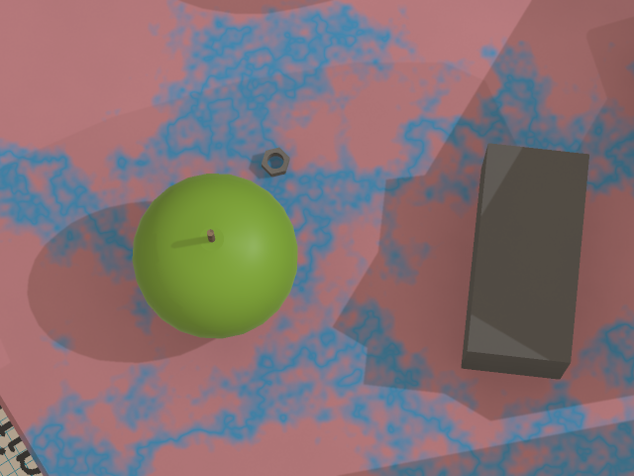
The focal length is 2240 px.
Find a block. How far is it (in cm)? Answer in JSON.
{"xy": [525, 261], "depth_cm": 81.8}
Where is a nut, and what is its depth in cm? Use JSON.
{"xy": [272, 154], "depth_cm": 86.4}
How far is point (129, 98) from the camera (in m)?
0.872
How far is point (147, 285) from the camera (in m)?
0.814
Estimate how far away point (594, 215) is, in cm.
86.1
